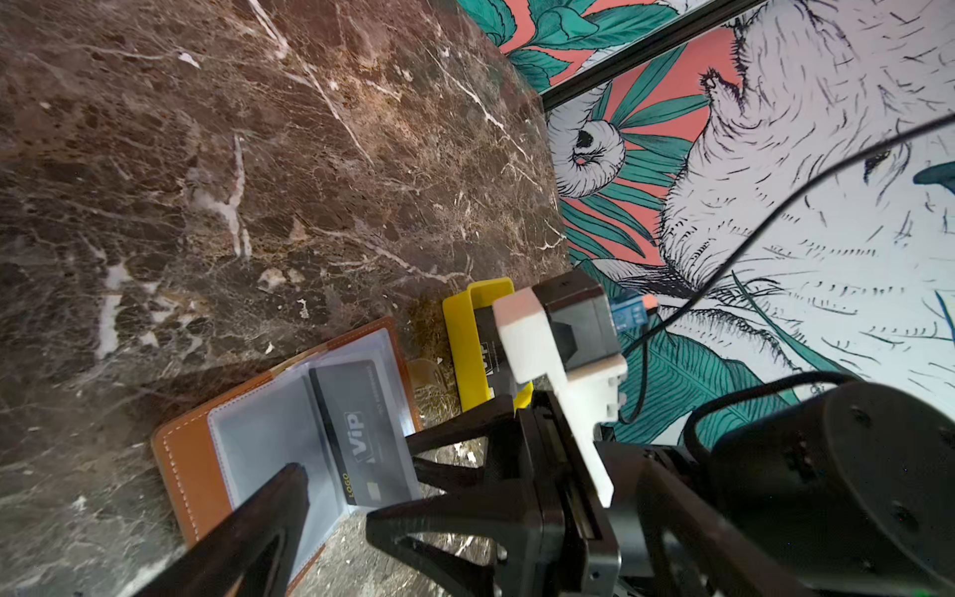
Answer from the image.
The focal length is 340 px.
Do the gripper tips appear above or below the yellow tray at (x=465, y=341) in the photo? below
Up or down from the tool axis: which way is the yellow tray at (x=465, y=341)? down
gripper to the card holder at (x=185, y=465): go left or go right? left
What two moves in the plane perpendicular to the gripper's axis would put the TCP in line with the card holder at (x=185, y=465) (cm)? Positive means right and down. [-12.2, 4.4]
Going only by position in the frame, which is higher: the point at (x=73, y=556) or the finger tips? the finger tips
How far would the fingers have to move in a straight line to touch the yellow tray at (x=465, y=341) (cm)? 21.9
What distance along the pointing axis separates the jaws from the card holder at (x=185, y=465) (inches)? 1.5
